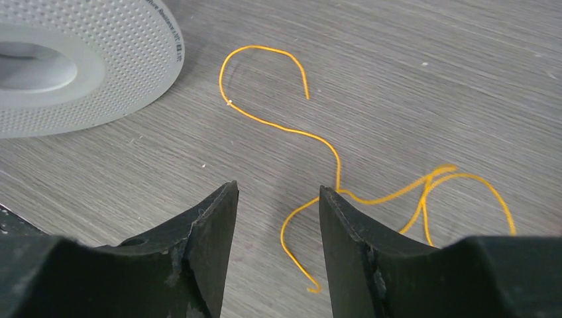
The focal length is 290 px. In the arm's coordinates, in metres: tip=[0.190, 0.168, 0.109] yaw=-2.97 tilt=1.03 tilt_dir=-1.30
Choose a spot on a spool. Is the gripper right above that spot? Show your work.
Spool: at (92, 55)
Where the gripper would land: (297, 195)
Offset right in the picture ≈ -0.120 m
Offset up in the picture ≈ 0.086 m
Picture right, in the arm's axes = (cos(yaw), sin(yaw)) = (cos(-2.97), sin(-2.97)) = (-0.985, -0.171)
Picture up, in the arm's axes = (-sin(yaw), cos(yaw)) = (0.171, -0.985)
Move = offset right × picture right + offset up × picture up = -0.120 × (-0.985, -0.171) + 0.086 × (0.171, -0.985) = (0.133, -0.064) m
New position = tip + move = (0.190, 0.168) + (0.133, -0.064) = (0.323, 0.104) m
Length of the move = √(0.133² + (-0.064)²) = 0.148 m
Lined up (within 0.02 m)? 0.148 ≥ 0.02, so no
